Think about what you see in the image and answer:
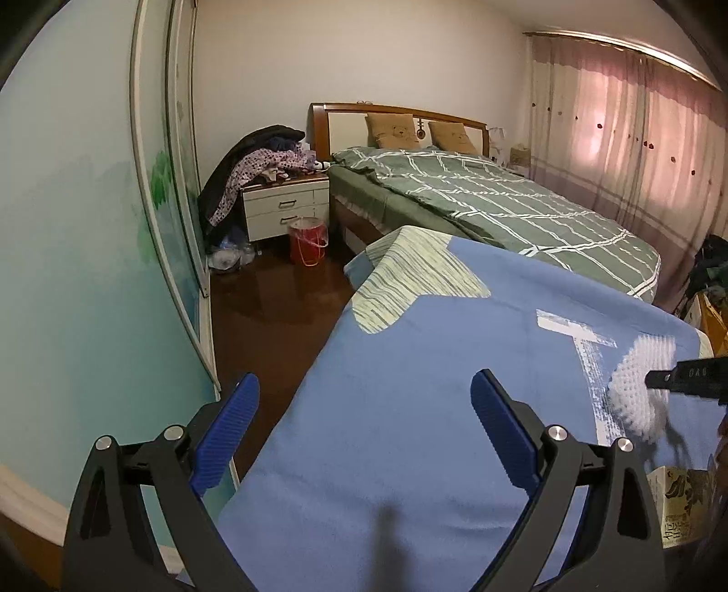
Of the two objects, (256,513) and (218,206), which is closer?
(256,513)

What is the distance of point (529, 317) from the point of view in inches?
10.02

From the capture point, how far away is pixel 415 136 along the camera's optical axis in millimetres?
2025

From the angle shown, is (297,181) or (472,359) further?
(297,181)

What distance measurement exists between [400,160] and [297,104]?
91.3cm

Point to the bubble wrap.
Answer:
[637, 387]

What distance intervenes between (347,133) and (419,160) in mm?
615

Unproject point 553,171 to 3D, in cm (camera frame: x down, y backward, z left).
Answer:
(-147.1, -238.7, -220.5)

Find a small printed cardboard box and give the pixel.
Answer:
(677, 509)

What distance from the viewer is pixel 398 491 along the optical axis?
13.1cm

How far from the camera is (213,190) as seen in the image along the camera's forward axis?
5.220 ft

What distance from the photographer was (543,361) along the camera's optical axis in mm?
207

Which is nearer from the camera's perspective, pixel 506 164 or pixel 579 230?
pixel 579 230

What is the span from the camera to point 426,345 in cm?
22.5

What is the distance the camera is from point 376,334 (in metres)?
0.233

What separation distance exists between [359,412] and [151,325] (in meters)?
0.564

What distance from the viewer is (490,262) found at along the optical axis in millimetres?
310

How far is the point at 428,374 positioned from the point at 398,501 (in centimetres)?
9.8

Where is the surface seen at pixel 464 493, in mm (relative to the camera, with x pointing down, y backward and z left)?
(113, -127, -60)
